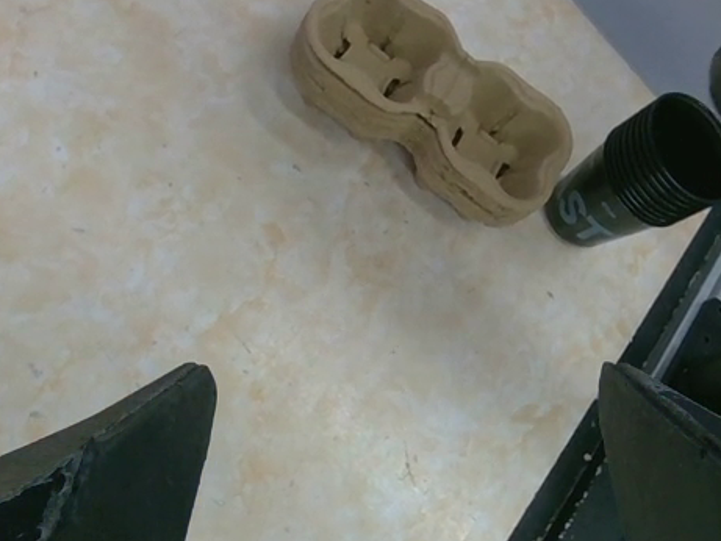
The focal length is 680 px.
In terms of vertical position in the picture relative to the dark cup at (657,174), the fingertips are further down.
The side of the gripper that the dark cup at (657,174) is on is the right.
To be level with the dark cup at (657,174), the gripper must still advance 29.0 cm.
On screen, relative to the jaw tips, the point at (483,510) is lower.
